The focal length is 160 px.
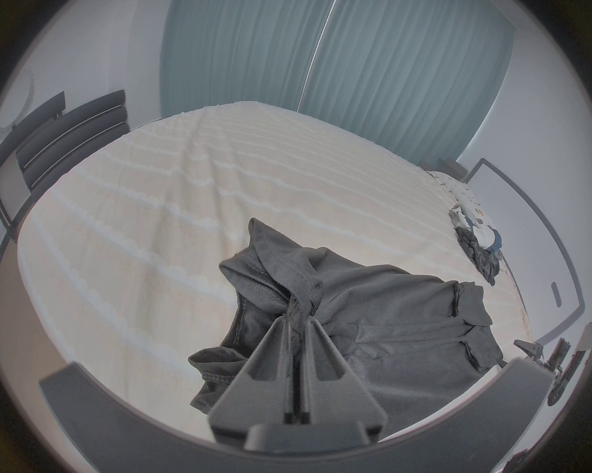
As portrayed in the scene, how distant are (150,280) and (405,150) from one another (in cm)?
191.3

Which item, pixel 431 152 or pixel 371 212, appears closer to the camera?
pixel 371 212

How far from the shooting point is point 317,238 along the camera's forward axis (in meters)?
0.230

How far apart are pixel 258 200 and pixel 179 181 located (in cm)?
14.0

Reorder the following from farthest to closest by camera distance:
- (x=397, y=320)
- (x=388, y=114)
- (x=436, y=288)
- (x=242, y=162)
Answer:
1. (x=388, y=114)
2. (x=242, y=162)
3. (x=436, y=288)
4. (x=397, y=320)

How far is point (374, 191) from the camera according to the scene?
40.1 cm

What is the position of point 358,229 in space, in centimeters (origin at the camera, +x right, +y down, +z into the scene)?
(11.0, -1.3, 27.1)

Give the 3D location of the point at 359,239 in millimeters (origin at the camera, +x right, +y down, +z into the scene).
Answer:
(107, 5, 256)

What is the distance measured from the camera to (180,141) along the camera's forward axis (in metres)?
0.305

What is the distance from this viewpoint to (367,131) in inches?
48.69

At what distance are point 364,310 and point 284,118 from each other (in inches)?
35.39

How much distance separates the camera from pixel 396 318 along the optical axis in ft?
0.590

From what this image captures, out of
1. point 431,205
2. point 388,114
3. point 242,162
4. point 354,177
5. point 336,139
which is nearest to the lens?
point 242,162

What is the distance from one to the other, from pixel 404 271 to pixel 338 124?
150.2 centimetres

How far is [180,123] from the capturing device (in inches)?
15.28

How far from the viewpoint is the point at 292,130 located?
575 millimetres

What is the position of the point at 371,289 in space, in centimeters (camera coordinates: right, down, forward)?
(9.7, 6.8, 18.8)

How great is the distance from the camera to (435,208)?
20.76 inches

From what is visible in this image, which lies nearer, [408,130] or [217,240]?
[217,240]

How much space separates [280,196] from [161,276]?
206 millimetres

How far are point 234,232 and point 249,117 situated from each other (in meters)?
0.661

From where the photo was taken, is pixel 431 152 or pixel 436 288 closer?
pixel 436 288

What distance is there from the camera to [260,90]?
110.5 centimetres
